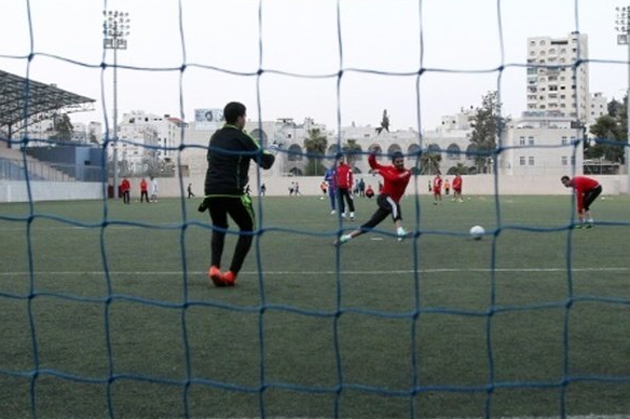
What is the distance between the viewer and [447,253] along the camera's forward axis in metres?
12.5

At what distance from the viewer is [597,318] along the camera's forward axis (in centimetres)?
653

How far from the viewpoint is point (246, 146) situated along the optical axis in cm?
778

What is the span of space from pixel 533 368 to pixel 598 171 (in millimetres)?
56617

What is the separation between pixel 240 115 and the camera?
7684 mm

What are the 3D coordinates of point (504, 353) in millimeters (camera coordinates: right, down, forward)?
(1182, 899, 5202)

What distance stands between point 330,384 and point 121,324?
2.56m

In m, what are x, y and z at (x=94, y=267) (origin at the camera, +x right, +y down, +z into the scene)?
(-2.77, 0.73, 10.92)

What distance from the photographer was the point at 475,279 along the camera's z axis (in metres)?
9.25

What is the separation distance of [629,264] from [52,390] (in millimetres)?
7991

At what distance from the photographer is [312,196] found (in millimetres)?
61883

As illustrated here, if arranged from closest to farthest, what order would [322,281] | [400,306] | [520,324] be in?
[520,324] < [400,306] < [322,281]

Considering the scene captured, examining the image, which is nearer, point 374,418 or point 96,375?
point 374,418

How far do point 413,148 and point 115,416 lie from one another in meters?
2.01

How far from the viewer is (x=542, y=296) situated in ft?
25.6

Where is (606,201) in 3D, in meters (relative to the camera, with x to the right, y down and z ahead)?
(13.68, -0.40, 39.07)

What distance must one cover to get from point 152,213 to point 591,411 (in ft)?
89.9

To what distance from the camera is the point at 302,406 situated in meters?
4.16

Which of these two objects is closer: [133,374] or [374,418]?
[374,418]

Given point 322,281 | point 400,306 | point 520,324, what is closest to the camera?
point 520,324

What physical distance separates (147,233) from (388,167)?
6586 millimetres

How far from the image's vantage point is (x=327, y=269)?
10.3 meters

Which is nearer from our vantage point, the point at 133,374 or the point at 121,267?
the point at 133,374
